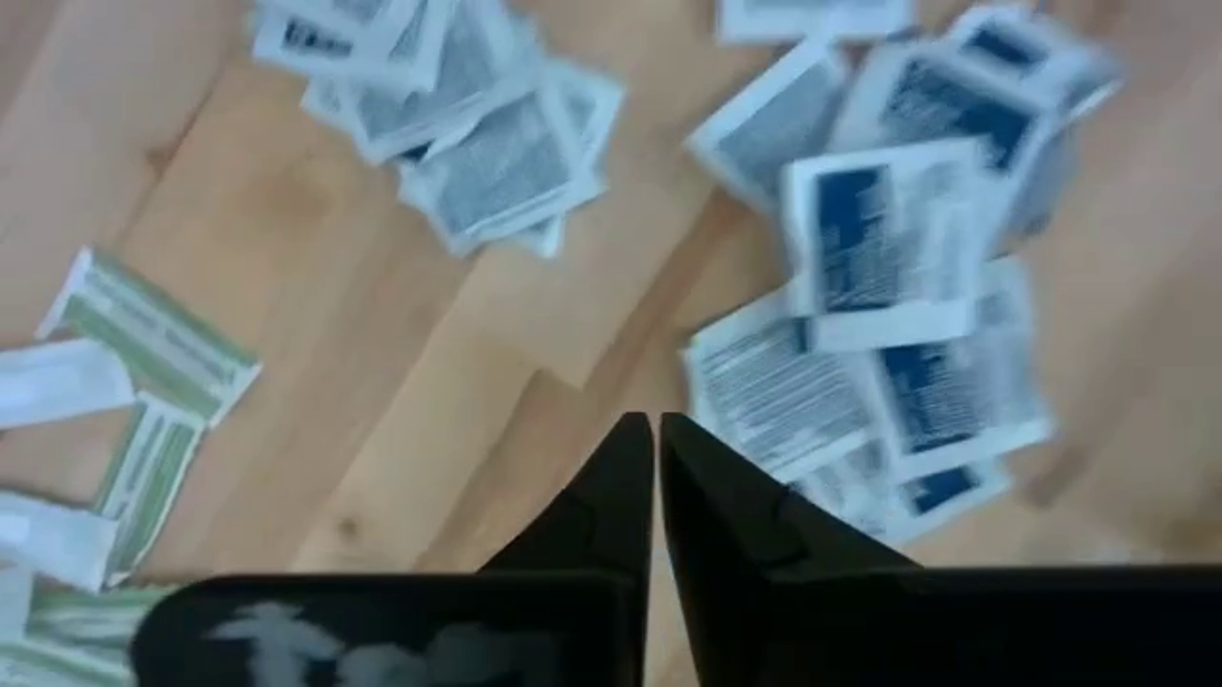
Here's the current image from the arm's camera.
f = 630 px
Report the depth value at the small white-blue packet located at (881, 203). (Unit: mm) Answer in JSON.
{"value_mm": 161}
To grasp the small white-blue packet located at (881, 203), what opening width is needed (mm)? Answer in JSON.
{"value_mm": 50}
